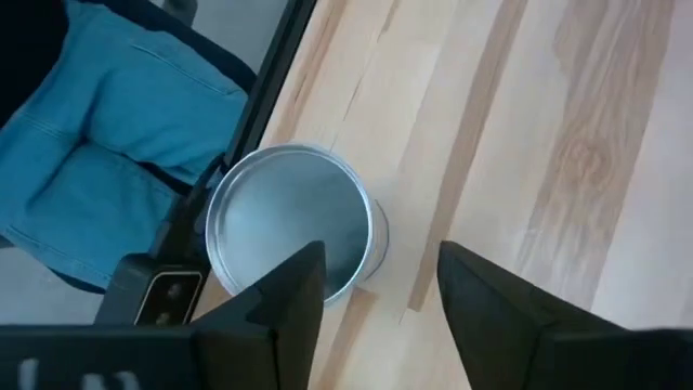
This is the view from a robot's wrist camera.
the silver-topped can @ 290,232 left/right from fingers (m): 0.03 left
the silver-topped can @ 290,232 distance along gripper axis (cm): 3
